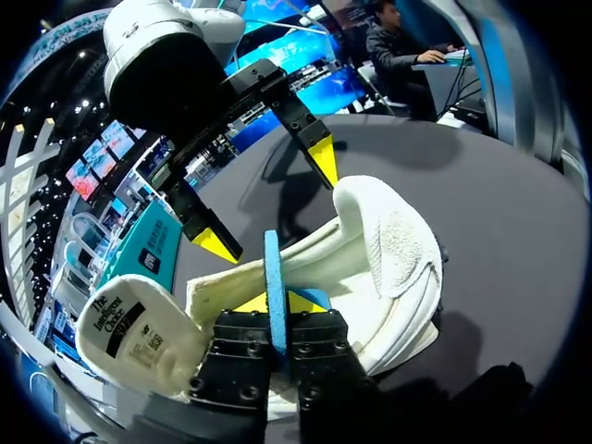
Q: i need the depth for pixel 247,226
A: roughly 35.0 centimeters
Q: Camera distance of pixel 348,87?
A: roughly 196.2 centimeters
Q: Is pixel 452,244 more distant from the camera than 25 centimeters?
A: nope
